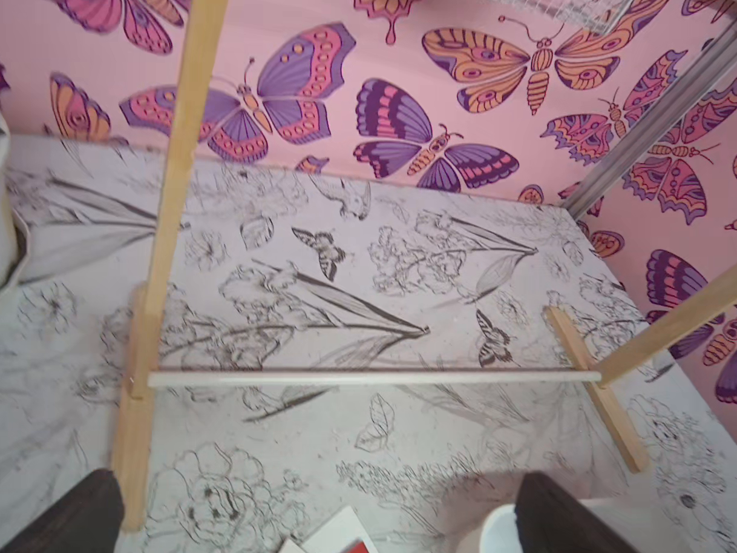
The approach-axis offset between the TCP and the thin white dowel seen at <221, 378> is 9.6 inches.
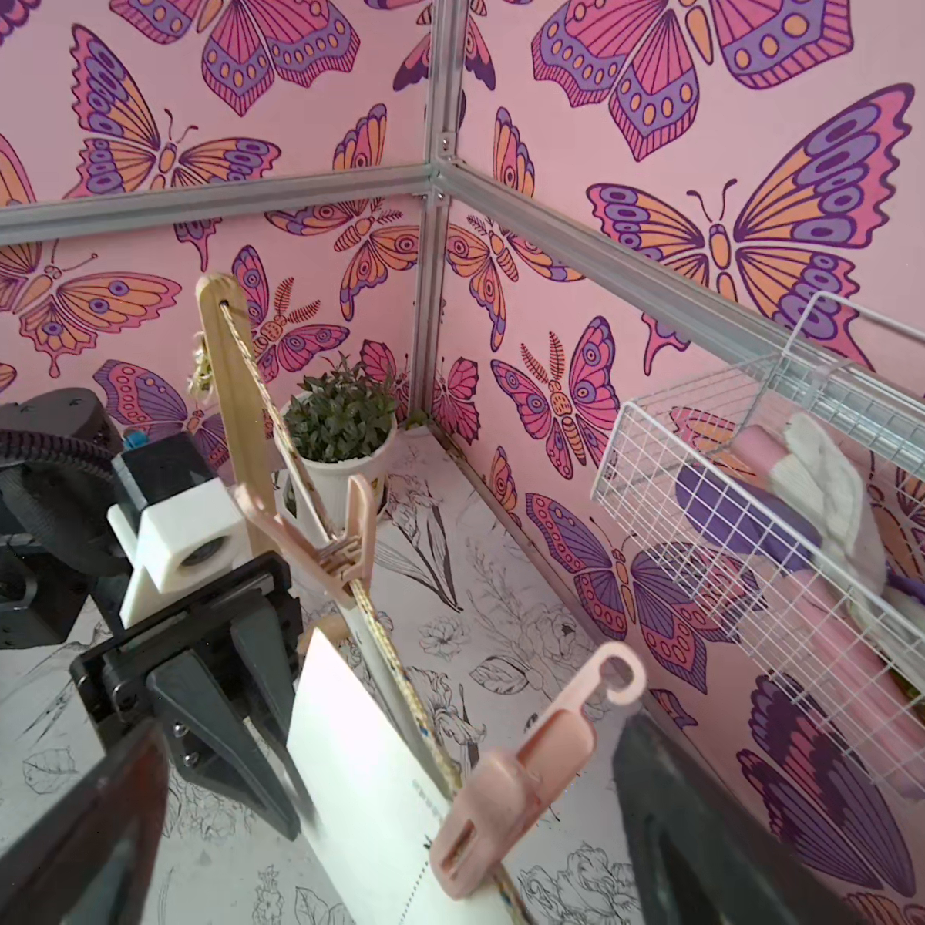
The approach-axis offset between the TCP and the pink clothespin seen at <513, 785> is 0.3 inches.
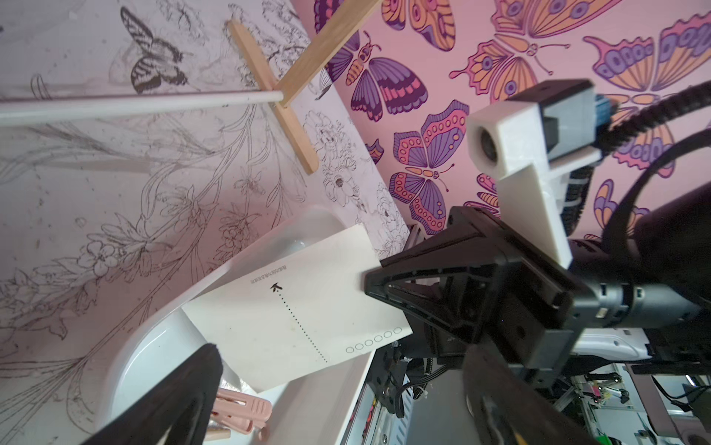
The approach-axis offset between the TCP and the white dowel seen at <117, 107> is 6.2 inches.
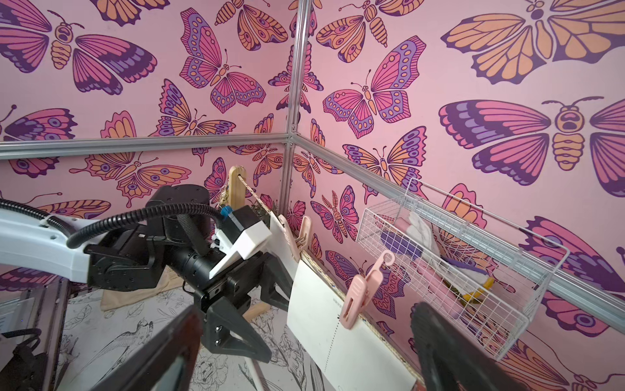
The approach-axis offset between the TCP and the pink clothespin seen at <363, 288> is 2.9 inches.
